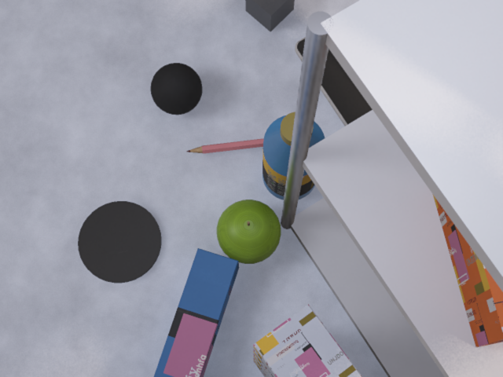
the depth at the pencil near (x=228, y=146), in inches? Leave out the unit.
35.2

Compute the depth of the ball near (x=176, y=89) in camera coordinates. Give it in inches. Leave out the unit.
34.0

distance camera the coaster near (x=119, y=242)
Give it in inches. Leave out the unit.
34.2

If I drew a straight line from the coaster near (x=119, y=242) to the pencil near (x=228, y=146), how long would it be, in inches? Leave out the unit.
6.2

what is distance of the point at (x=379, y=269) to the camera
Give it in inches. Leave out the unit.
24.6

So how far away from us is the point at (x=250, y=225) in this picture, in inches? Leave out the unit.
32.1

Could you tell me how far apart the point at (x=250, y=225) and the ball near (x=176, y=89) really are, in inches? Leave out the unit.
6.7

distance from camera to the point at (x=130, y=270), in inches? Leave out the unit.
33.9

